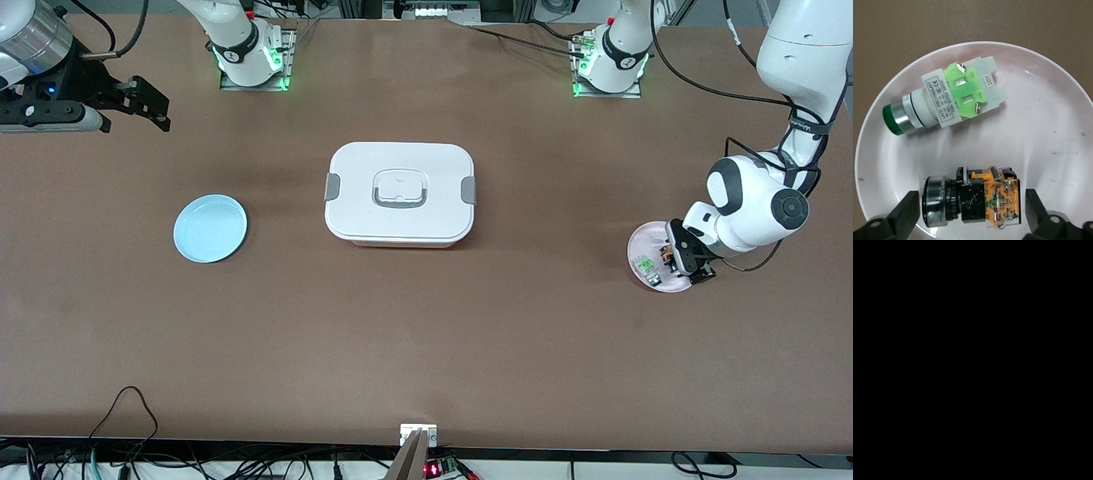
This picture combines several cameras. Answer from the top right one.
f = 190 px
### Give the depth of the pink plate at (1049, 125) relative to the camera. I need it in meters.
Close to 0.152 m.

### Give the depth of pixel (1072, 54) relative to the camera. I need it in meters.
Close to 0.151 m.

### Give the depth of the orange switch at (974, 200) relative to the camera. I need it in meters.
Close to 0.130 m.

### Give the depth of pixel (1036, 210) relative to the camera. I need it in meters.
Close to 0.117 m.

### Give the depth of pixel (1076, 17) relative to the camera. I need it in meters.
Close to 0.149 m.

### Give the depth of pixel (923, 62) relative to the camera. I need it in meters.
Close to 0.137 m.

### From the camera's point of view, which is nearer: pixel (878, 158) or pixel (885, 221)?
Looks like pixel (885, 221).

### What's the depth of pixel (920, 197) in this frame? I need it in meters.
Around 0.158 m.

